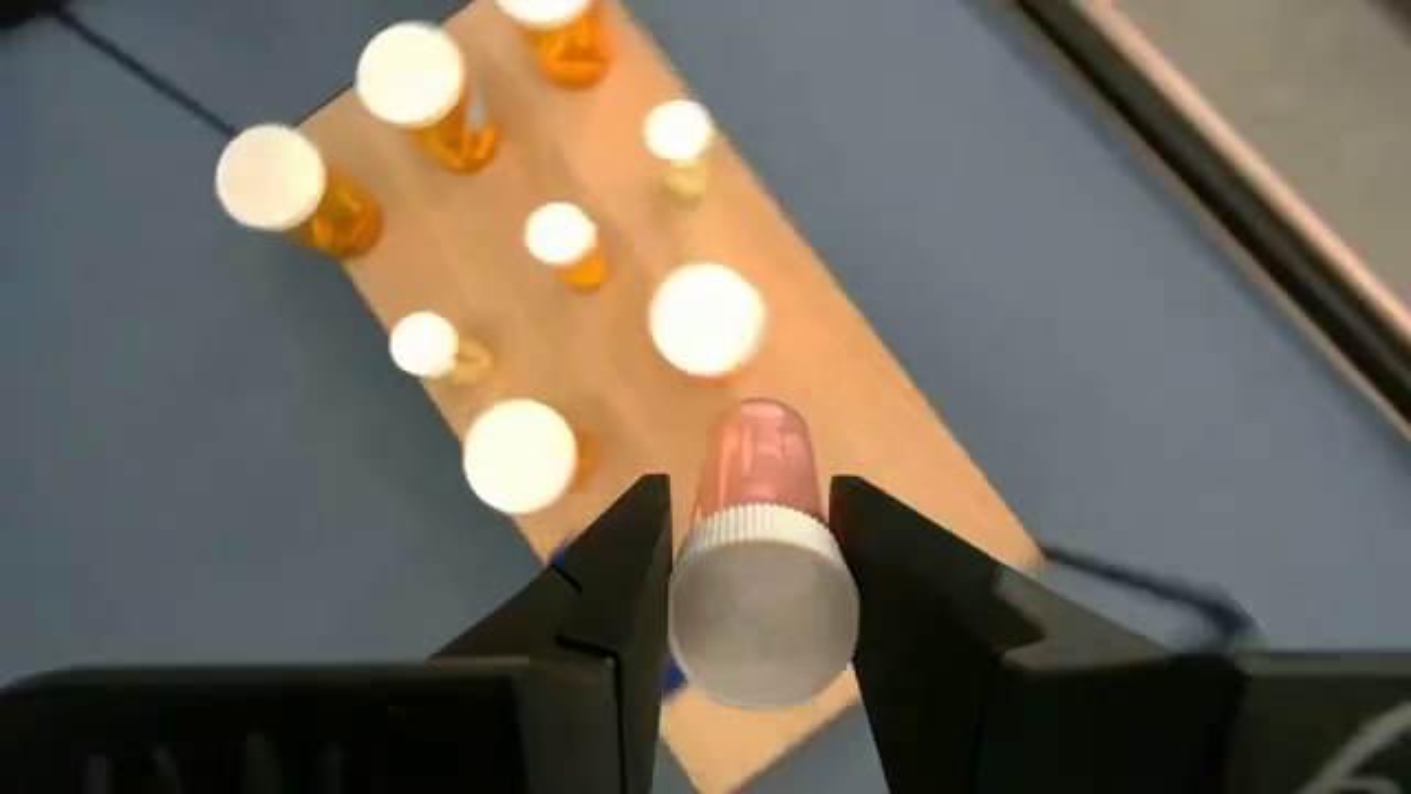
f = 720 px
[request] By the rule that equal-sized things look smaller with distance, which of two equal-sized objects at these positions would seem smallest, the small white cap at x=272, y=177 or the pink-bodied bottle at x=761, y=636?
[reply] the small white cap
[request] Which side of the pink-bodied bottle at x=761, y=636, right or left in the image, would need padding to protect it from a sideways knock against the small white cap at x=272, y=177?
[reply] left
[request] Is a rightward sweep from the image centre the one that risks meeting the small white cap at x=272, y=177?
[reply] no
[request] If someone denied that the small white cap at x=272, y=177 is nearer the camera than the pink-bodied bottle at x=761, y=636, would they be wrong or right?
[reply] right
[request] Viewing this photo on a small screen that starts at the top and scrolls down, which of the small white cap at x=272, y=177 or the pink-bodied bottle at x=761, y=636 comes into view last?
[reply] the pink-bodied bottle
